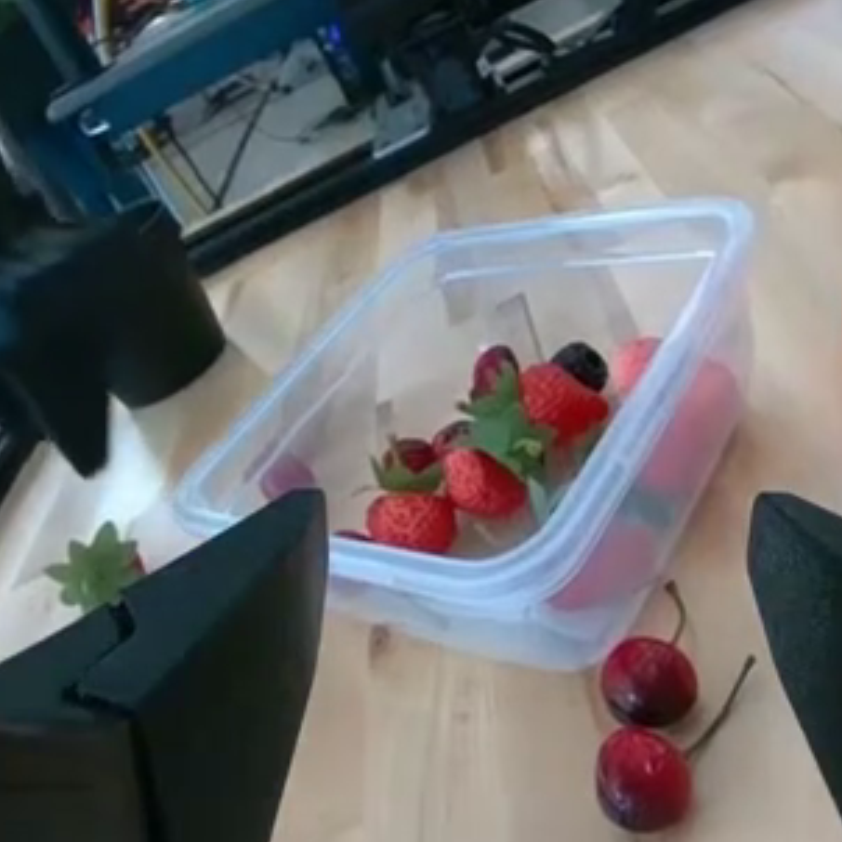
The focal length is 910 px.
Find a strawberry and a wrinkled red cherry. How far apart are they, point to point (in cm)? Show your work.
Strawberry: pixel (411, 519), depth ≈ 30.4 cm
Wrinkled red cherry: pixel (648, 670), depth ≈ 23.6 cm
Gap in the image plane ≈ 7.2 cm
Depth gap = 30.4 - 23.6 = 6.8 cm
Distance = √(gap in the image plane² + depth gap²) = √(7.2² + 6.8²) = 9.9 cm
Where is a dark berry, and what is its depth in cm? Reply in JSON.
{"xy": [578, 361], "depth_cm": 33.3}
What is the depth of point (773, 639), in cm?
9.9
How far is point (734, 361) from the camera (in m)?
0.299
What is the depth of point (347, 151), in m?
0.752
